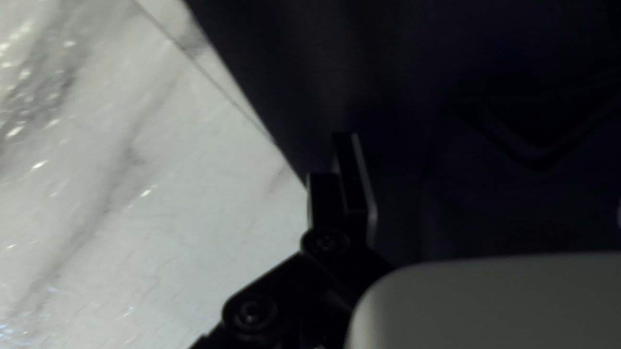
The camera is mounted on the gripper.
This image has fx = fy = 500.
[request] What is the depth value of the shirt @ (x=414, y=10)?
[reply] About 0.16m
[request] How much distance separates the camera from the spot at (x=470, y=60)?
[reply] About 0.17m
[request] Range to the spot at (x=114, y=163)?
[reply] About 0.16m
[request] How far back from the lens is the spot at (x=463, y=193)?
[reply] About 0.20m
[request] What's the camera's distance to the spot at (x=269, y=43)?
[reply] About 0.15m
